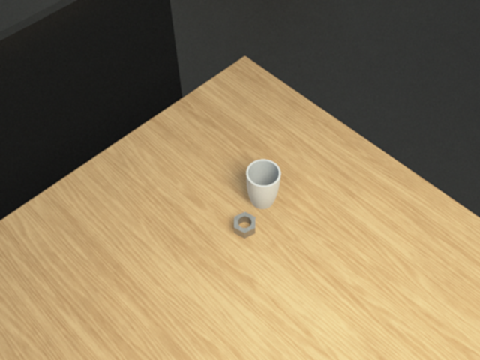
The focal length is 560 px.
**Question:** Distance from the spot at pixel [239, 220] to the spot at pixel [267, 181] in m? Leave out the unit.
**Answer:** 0.08

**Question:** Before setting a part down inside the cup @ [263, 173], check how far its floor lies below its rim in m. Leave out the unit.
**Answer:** 0.07

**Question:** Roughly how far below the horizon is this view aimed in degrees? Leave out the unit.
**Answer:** 54

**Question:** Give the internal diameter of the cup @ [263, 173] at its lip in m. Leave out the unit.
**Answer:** 0.05

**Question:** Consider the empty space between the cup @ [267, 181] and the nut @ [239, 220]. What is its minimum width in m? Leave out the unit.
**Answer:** 0.02

